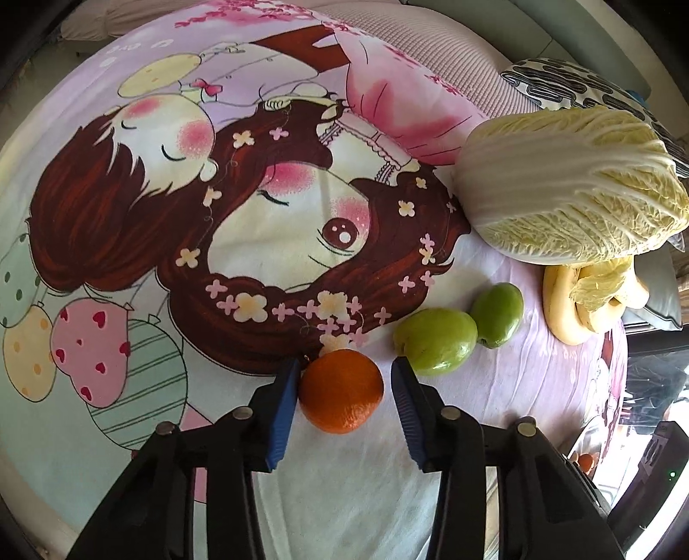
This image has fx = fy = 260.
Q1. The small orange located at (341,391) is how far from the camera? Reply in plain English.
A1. Seen from the camera, the small orange located at (341,391) lies at a depth of 10.2 cm.

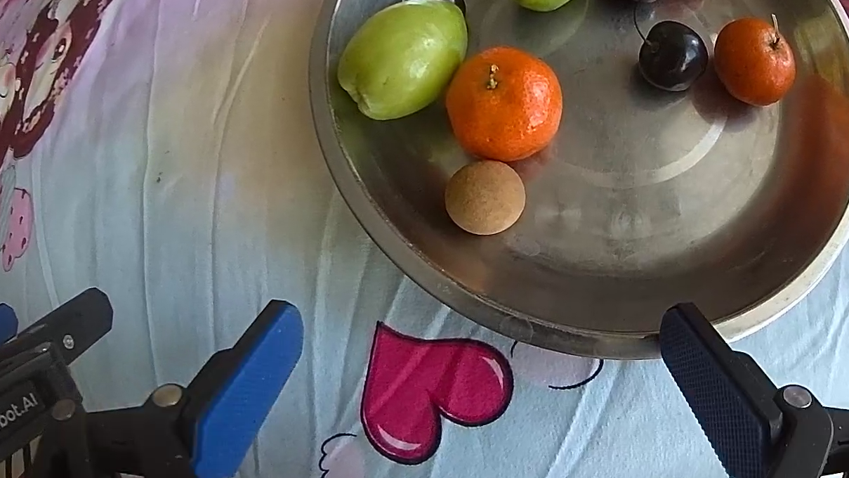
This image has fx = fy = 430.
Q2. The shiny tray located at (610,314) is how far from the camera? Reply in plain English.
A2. Seen from the camera, the shiny tray located at (610,314) lies at a depth of 12.9 cm.

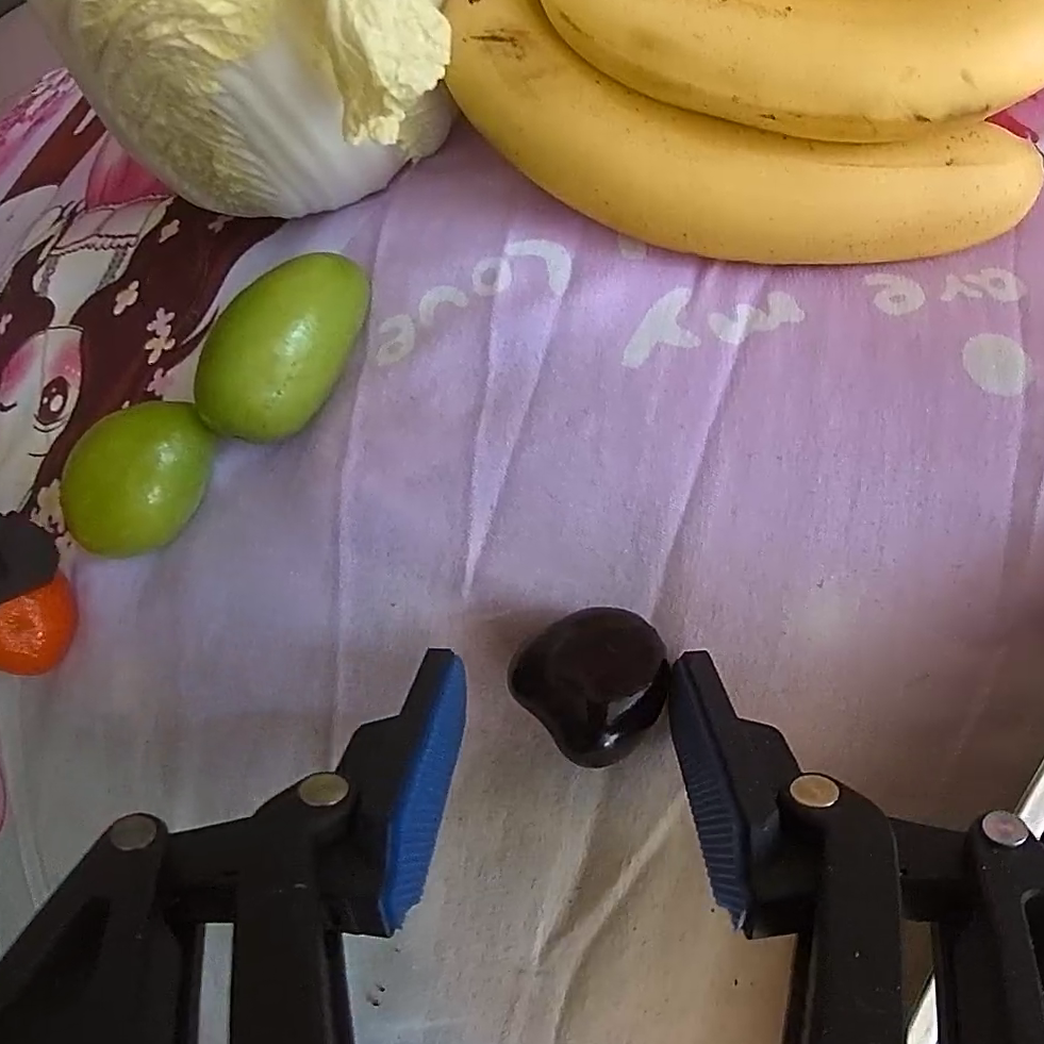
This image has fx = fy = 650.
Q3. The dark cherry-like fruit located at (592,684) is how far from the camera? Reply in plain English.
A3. Seen from the camera, the dark cherry-like fruit located at (592,684) lies at a depth of 11.5 cm.

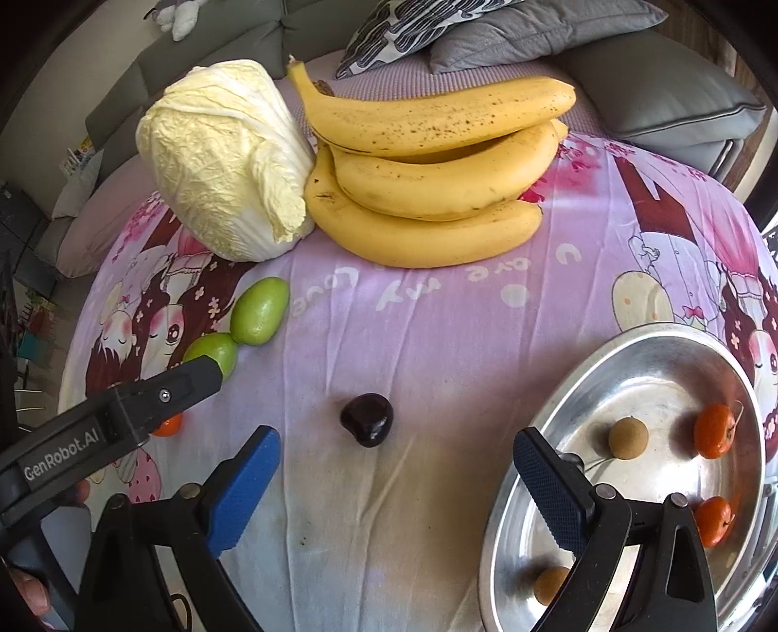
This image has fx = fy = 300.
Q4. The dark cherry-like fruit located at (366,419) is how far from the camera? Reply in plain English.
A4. Seen from the camera, the dark cherry-like fruit located at (366,419) lies at a depth of 16.0 cm.

